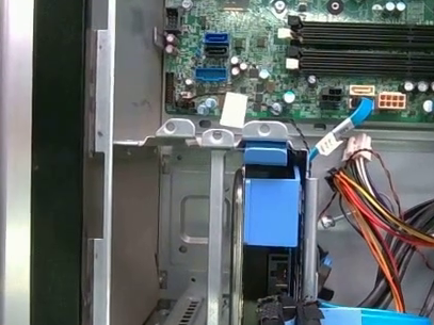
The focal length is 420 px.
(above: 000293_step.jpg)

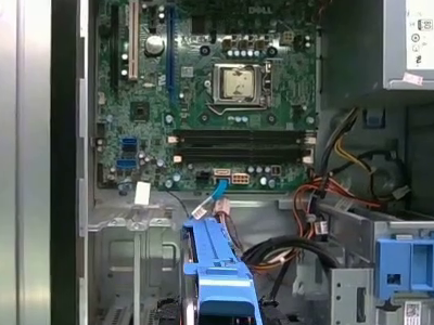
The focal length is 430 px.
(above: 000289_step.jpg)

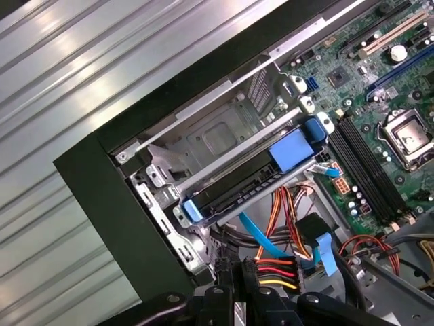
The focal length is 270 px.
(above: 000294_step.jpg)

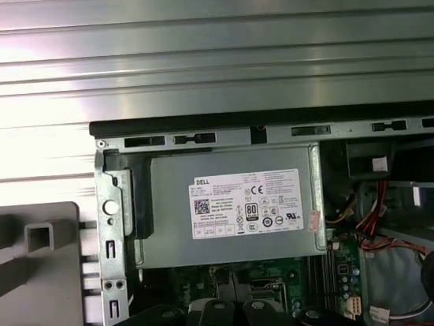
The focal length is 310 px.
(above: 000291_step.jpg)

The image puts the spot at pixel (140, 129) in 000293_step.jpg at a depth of 27cm.
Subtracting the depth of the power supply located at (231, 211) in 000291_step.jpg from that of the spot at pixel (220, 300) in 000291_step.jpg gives -9cm.
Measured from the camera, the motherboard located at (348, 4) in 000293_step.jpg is 29cm away.
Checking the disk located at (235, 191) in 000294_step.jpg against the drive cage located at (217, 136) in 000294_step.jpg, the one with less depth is the disk.
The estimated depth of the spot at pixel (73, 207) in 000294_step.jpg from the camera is 37cm.
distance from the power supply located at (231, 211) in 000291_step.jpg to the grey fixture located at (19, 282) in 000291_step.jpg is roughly 28cm
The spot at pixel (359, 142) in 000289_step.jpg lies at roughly 51cm from the camera.
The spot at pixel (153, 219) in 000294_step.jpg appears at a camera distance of 19cm.
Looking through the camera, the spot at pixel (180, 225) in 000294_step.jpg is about 20cm away.
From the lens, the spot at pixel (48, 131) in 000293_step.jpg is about 16cm away.
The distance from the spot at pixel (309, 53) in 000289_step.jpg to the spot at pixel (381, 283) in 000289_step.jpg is 27cm.
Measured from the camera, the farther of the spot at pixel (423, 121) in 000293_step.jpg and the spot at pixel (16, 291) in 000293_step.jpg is the spot at pixel (16, 291) in 000293_step.jpg.
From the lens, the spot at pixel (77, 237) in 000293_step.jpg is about 16cm away.
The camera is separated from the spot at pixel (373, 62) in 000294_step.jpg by 34cm.
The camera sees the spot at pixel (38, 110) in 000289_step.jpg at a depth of 48cm.
